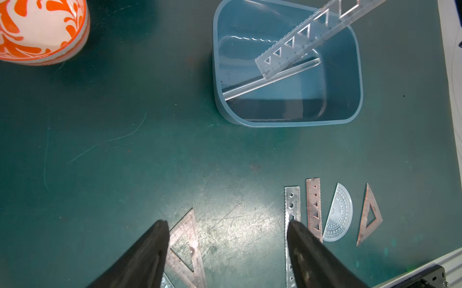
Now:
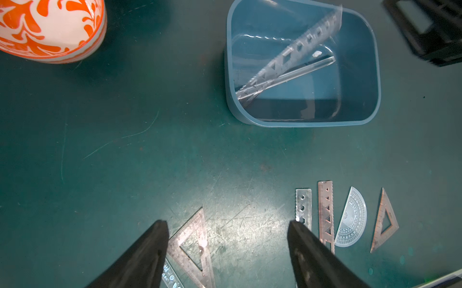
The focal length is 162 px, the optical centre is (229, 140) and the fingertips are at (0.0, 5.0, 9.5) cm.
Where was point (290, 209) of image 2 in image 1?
[279, 207]
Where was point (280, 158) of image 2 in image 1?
[269, 157]
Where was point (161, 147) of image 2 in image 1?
[149, 149]
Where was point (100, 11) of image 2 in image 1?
[82, 12]
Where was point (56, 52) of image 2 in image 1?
[36, 54]
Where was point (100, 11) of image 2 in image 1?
[82, 11]
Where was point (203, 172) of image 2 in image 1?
[193, 173]
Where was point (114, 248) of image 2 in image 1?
[102, 253]
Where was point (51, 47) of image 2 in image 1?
[30, 48]
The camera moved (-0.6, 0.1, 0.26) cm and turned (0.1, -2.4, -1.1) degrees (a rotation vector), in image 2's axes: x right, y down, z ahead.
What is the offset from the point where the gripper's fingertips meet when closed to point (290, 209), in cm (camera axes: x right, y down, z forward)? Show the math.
Match in image 1: (279, 207)
Lens distortion: small
Without the rotation = (279, 207) rotated by (-0.1, 2.4, 1.1) degrees = (285, 209)
Shift in x = 285 - 290 = -5 px, too small to triangulate
Depth ~ 27.2 cm
Right of the camera ~ 10.2 cm
Down from the camera ~ 10.9 cm
Offset = (right, down, depth) - fingertips = (10.2, 10.9, 27.2) - (0.0, 5.0, 9.5) = (10.2, 5.9, 17.7) cm
Between the fingers? no
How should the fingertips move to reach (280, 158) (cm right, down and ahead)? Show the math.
Match in image 1: (269, 157)
Lens distortion: small
Without the rotation = (269, 157) rotated by (-0.1, 2.4, 1.1) degrees = (276, 158)
Shift in x = 276 - 280 = -4 px, too small to triangulate
Depth ~ 27.3 cm
Right of the camera = (x - centre x) * depth / focal length = (280 - 229) * 27.3 / 162 = 8.6 cm
Down from the camera = (y - centre y) * depth / focal length = (158 - 140) * 27.3 / 162 = 3.0 cm
Offset = (right, down, depth) - fingertips = (8.6, 3.0, 27.3) - (0.0, 5.0, 9.5) = (8.6, -2.0, 17.8) cm
Between the fingers? no
